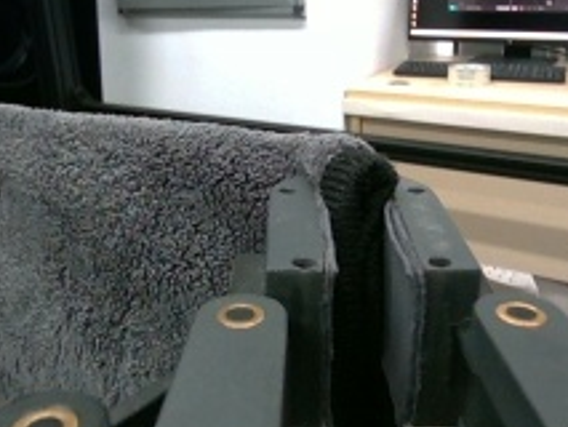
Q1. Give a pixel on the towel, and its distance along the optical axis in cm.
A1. (137, 225), 13.6 cm

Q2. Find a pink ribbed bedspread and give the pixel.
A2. This image doesn't seem to have a pink ribbed bedspread in it.

